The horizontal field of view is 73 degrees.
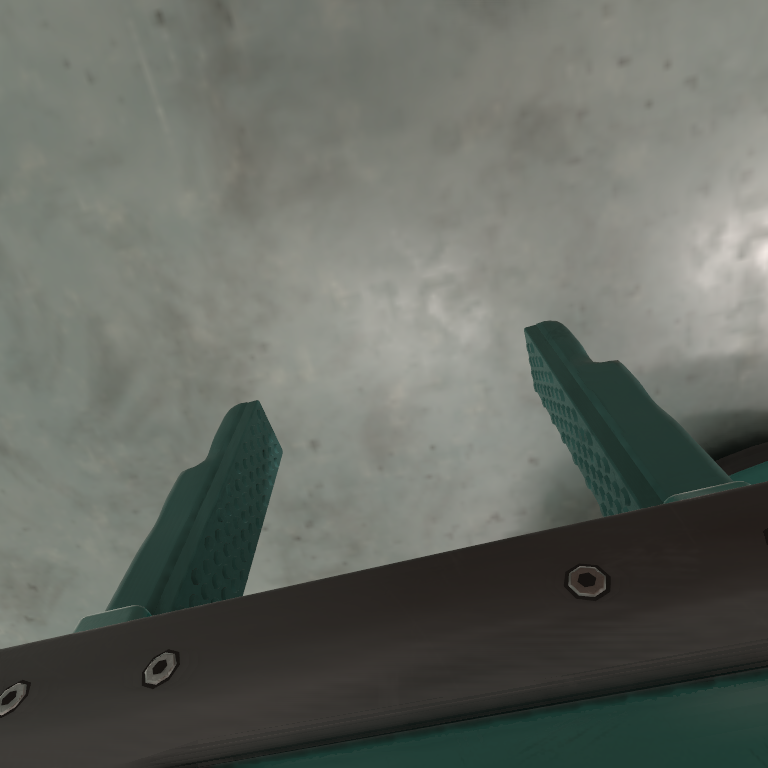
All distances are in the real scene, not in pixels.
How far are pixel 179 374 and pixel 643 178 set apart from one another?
48.9 centimetres

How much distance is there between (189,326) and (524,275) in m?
0.339

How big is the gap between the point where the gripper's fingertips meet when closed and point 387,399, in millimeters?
400

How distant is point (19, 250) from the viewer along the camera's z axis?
0.514m

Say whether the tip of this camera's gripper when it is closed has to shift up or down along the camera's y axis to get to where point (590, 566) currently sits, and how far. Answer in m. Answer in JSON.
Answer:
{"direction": "down", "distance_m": 0.017}

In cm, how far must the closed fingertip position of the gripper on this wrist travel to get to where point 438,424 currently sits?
41.4

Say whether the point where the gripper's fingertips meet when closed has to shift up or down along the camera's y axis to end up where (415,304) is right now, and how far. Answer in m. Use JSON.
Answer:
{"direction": "up", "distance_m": 0.081}

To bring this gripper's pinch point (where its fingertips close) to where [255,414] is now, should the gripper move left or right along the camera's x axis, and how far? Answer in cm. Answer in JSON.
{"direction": "left", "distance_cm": 4.0}

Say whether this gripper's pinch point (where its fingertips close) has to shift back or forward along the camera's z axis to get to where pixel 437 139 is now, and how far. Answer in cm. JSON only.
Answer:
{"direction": "forward", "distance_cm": 30.4}

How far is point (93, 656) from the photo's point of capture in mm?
67

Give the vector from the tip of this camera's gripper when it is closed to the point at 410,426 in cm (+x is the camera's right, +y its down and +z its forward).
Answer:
(2.5, 4.3, 41.1)

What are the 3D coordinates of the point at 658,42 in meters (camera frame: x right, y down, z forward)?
(0.223, -0.277, 0.422)

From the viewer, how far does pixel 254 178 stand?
0.477 metres

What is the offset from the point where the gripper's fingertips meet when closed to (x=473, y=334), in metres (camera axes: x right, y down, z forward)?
(0.086, -0.052, 0.368)

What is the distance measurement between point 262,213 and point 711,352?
0.458m

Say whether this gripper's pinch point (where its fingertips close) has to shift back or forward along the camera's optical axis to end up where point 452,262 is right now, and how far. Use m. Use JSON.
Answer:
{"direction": "forward", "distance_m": 0.343}

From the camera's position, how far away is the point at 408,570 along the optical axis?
0.064 meters

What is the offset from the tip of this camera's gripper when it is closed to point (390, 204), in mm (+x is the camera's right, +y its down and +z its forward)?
(2, -168, 326)

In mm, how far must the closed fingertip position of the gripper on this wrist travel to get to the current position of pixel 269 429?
39

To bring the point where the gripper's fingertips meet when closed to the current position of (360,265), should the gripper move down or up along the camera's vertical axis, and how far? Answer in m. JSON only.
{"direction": "up", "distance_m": 0.117}
